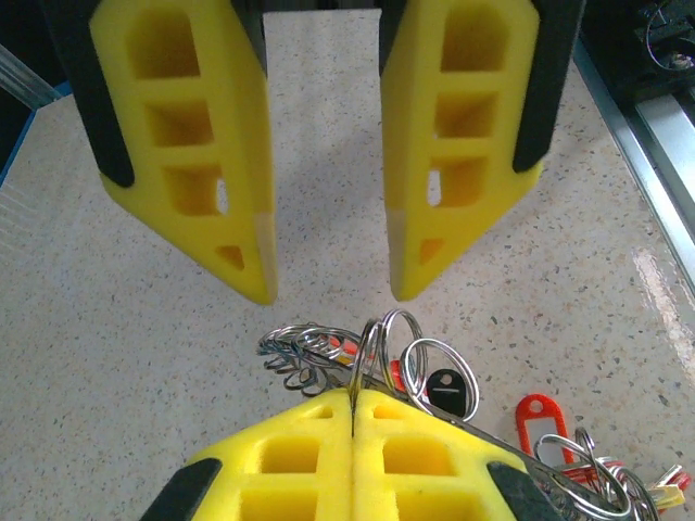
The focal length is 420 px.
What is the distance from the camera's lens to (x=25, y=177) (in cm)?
57.2

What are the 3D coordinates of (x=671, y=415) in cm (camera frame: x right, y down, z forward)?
(15.0, 7.2, 19.3)

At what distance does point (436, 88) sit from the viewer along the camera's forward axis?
0.222ft

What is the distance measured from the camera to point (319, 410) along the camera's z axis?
0.080 metres

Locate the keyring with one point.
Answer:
(380, 347)

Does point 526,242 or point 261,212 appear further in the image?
point 526,242

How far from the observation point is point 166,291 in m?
0.360

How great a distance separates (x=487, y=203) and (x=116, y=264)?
1.346 ft

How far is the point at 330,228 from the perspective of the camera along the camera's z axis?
323 millimetres

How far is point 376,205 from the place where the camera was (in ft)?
1.040

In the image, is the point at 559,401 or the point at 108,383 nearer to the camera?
the point at 559,401

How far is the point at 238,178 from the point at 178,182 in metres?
0.012

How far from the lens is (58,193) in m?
0.515

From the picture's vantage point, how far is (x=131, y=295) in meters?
0.375

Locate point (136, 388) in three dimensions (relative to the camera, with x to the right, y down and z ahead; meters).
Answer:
(-0.163, 0.099, 0.324)

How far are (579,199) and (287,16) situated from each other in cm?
41.1

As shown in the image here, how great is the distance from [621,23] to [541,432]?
0.918ft

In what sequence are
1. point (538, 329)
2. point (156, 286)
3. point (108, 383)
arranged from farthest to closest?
point (156, 286) > point (108, 383) > point (538, 329)
